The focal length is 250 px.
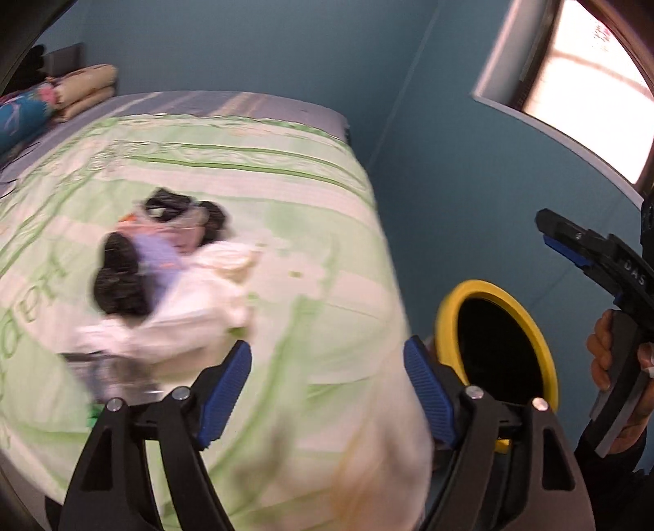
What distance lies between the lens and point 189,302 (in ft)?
0.526

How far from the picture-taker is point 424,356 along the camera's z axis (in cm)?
9.5

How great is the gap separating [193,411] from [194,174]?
44.8cm

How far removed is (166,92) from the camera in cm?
103.6

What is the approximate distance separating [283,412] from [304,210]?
27.8cm

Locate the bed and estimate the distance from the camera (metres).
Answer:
(306, 229), 0.337 metres

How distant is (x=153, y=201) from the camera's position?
0.244 m

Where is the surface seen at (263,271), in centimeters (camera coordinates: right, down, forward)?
(-7.0, -0.7, 27.1)

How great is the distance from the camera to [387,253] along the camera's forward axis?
1.327 feet

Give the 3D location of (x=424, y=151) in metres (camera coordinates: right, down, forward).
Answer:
(0.433, -0.565, 0.962)

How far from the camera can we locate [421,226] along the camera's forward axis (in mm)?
929

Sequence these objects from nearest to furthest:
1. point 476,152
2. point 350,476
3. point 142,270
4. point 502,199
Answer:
point 350,476, point 142,270, point 502,199, point 476,152

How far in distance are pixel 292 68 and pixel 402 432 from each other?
1730mm

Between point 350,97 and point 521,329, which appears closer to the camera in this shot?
point 521,329

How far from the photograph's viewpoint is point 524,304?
429mm

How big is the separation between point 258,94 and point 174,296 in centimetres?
158.9

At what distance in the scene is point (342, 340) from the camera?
24.1 centimetres

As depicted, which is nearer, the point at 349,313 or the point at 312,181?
the point at 349,313
